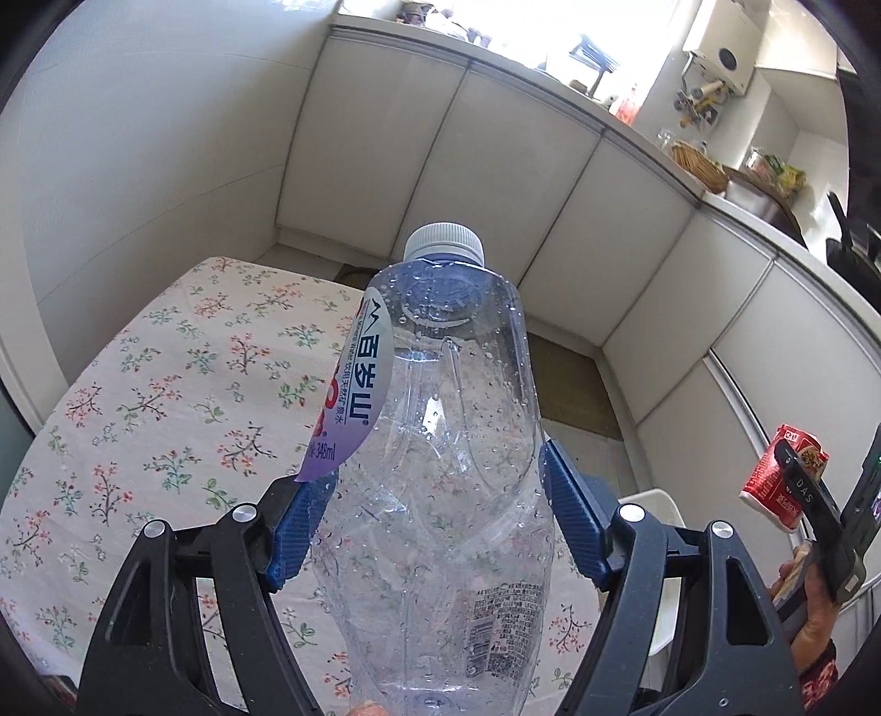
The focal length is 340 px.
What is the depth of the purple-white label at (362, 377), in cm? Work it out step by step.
Real size ≈ 5.0 cm
Opposite edges: (326, 474), (388, 311)
Size in pixels = √((388 − 326)² + (474 − 311)²) = 174 px
Depth = focal length × real size / size in pixels = 340 × 5.0 / 174 = 9.8 cm
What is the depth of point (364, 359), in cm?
9.3
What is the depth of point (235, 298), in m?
0.39
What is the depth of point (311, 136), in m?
0.75
